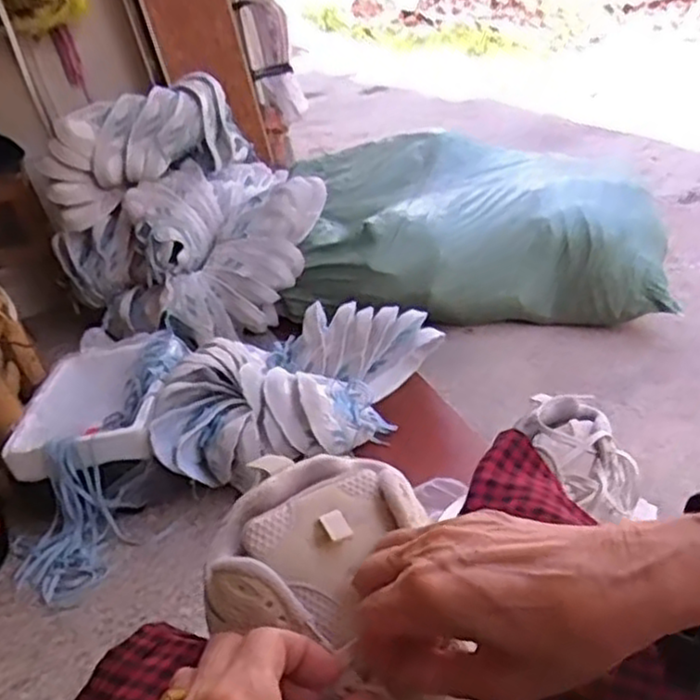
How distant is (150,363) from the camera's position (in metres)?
1.413

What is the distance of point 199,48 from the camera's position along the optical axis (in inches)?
77.10

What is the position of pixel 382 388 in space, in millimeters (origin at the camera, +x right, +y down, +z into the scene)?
(65, 78, 1399)

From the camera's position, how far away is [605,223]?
1.494 meters

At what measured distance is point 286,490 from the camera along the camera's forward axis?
37.2 cm

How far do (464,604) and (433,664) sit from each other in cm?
4.2

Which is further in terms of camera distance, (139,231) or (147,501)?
(139,231)

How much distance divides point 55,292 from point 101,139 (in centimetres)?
42.2

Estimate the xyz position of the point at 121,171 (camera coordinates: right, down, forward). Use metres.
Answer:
(-0.498, -0.379, 1.735)

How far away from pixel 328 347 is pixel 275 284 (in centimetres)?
28.4

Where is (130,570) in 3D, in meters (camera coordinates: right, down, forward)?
(-0.358, 0.363, 1.171)

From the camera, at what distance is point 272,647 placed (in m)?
0.288

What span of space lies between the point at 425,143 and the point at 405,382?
2.189 feet

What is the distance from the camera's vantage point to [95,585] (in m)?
1.155

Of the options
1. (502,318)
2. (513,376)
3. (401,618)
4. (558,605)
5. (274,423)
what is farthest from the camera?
(502,318)

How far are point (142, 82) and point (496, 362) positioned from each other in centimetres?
111.2

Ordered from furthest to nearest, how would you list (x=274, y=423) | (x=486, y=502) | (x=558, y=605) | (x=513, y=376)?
(x=513, y=376)
(x=274, y=423)
(x=486, y=502)
(x=558, y=605)

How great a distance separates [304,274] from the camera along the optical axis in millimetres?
1645

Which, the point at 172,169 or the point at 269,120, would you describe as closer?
the point at 172,169

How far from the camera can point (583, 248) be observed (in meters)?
1.521

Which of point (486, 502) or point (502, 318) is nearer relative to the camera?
point (486, 502)

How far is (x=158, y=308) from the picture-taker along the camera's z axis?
5.610 feet

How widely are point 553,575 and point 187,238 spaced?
1.471 metres
